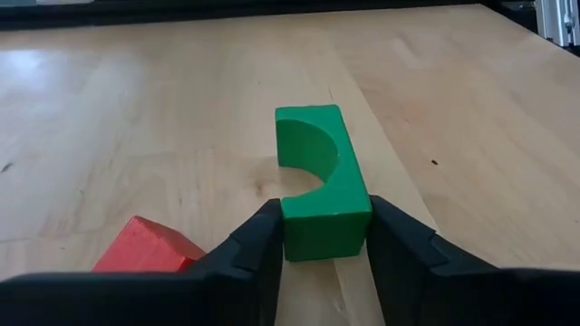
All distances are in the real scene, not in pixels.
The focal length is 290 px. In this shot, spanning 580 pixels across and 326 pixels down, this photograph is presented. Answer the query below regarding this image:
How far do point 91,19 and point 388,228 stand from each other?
0.33m

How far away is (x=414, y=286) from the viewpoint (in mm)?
66

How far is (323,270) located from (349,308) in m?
0.01

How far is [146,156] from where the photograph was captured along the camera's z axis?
0.15 metres

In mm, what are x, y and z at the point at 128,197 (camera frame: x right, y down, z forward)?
(-76, 15, 134)

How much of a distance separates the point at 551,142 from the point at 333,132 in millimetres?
131

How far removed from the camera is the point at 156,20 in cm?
28.3

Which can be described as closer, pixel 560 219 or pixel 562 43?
pixel 560 219

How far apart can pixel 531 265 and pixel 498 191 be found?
37 mm

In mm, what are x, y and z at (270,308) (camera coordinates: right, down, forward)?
(-6, 40, 81)

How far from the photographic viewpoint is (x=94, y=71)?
21.6cm

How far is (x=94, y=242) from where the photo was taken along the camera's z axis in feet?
0.39

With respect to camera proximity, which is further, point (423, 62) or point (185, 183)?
point (423, 62)

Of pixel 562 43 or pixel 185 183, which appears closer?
pixel 185 183

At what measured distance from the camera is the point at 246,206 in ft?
0.43

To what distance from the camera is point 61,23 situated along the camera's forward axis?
27.2cm

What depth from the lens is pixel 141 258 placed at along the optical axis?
0.09m

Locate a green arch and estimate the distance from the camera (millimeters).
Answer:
(348, 186), 100 millimeters
